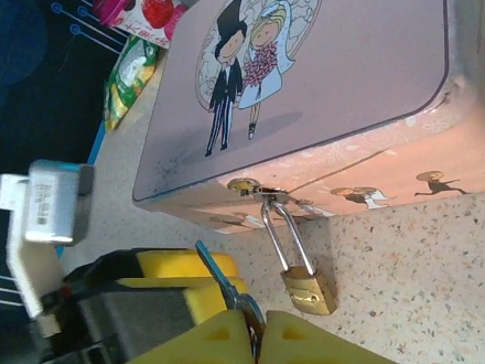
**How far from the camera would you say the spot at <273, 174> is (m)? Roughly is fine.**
~0.22 metres

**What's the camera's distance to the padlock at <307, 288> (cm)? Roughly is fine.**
~25 centimetres

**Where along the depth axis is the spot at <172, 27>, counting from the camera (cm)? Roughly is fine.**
~56 centimetres

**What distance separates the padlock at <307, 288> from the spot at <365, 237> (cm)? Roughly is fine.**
~5 centimetres

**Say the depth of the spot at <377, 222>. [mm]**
~252 millimetres

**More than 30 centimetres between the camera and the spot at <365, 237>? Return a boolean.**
false

